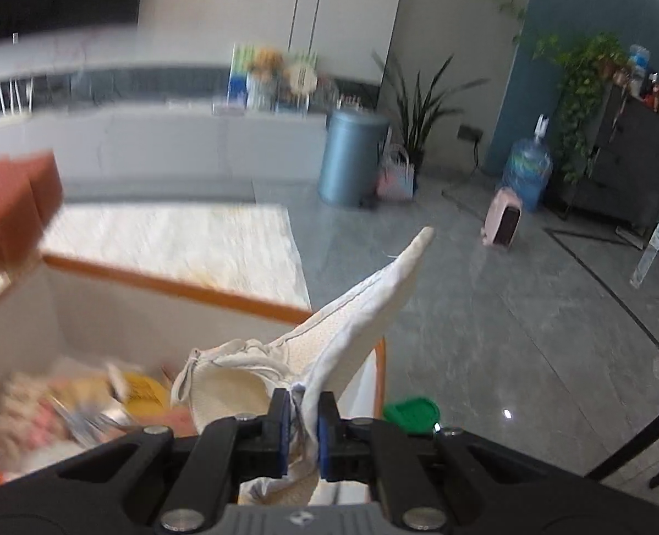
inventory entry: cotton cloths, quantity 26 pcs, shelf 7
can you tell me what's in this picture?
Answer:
a black gripper is holding a piece of pale cloth over an open box with an orange rim, in a room with a grey tiled floor, some plants, a blue bin and a big water bottle.
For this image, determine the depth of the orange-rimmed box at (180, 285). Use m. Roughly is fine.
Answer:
0.3
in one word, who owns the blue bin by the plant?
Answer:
unknown, the photo can't tell me that.
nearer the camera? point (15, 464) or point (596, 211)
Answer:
point (15, 464)
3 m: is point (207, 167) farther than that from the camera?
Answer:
No
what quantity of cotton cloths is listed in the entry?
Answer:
the entry lists 26 pcs.
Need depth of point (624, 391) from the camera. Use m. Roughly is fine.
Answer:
1.1
